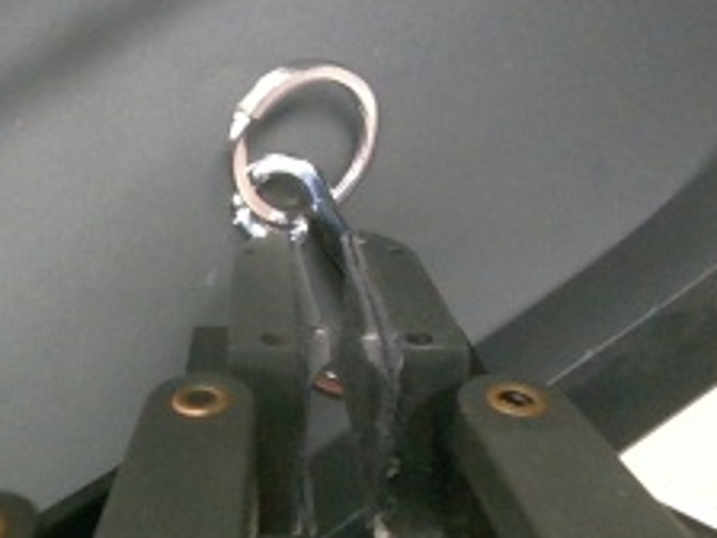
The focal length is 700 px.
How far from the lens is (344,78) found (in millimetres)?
135

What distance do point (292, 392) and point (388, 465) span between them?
0.015 meters

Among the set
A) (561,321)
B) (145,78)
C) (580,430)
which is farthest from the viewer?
(561,321)

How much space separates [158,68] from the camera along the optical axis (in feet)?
0.415

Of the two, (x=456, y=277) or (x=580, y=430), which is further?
(x=456, y=277)

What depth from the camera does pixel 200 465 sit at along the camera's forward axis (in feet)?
0.204

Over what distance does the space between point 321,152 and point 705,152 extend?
0.263 feet

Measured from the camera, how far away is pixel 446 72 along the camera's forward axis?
0.459 feet

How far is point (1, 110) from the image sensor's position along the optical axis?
0.120 metres

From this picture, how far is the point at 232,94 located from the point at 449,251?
0.053 meters

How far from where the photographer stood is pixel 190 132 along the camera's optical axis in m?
0.129

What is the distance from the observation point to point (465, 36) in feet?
0.461

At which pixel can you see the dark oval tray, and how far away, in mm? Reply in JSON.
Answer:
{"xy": [696, 344], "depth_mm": 138}

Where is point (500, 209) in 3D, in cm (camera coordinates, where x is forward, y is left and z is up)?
(14.4, -2.8, 1.2)

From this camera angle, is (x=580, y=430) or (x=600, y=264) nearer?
(x=580, y=430)

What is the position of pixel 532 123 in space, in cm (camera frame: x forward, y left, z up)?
(14.5, -3.4, 2.9)

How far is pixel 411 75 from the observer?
0.454 ft

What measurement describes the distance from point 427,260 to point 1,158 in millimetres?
84
